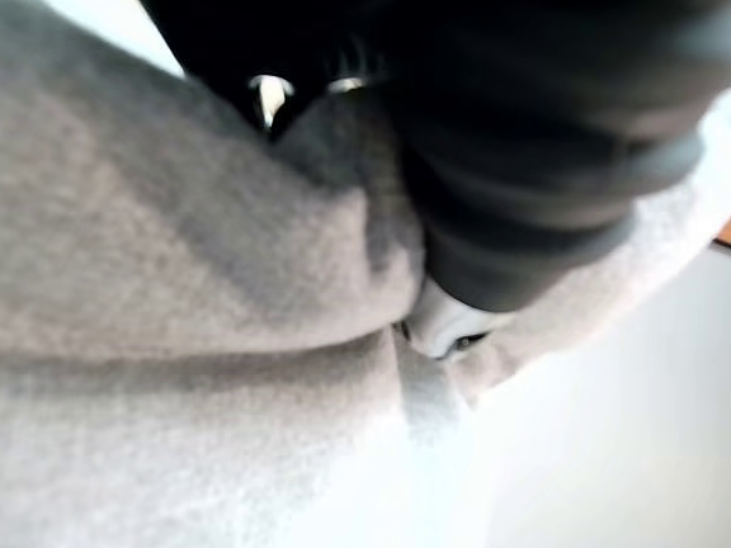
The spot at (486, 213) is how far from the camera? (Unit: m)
0.064 m.
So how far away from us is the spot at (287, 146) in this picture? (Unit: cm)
Its depth is about 6.9 cm.
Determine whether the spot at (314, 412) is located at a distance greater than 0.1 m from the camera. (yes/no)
no
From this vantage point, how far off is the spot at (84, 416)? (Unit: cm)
I'd say 6.3 cm.
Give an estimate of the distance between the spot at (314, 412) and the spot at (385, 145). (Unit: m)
~0.053 m
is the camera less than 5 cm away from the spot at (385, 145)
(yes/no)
no
